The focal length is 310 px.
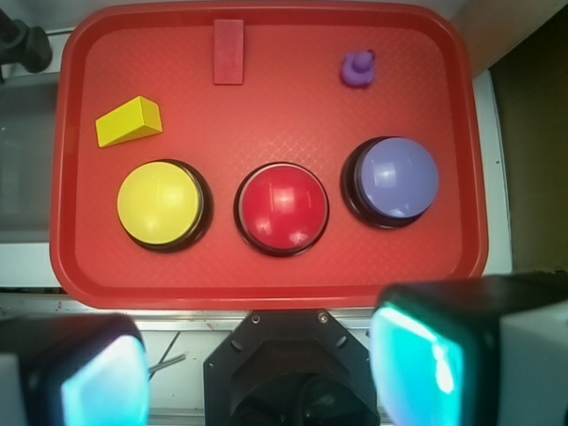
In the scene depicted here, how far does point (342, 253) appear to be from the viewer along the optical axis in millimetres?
297

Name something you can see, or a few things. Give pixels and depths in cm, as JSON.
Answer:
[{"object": "lavender button", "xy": [393, 178], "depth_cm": 27.4}, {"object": "yellow button", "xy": [159, 203], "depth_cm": 25.2}, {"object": "tray", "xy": [260, 284], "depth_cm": 28.6}, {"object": "red wedge", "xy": [228, 51], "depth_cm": 29.6}, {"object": "purple duck", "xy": [358, 69], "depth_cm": 30.3}, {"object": "red button", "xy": [281, 207], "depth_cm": 26.0}]

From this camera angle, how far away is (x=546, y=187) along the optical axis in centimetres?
29.0

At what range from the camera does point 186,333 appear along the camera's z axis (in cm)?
28.3

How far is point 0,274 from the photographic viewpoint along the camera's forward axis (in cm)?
27.3

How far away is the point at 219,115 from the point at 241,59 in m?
0.058

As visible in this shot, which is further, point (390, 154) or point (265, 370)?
point (390, 154)

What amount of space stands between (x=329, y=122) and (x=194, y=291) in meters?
0.207

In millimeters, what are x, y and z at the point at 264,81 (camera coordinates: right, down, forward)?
(-19, -131, 308)

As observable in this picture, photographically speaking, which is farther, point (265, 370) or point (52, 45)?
point (52, 45)

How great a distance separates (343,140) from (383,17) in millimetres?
139

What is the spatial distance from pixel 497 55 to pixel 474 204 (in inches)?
6.07

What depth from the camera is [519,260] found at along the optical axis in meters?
0.317

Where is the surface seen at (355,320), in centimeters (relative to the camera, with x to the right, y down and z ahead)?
(6.6, 9.9, 28.6)

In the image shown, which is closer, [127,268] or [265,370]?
[265,370]

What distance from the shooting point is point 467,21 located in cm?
31.8

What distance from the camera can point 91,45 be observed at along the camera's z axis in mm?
297

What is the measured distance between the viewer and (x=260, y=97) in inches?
12.03
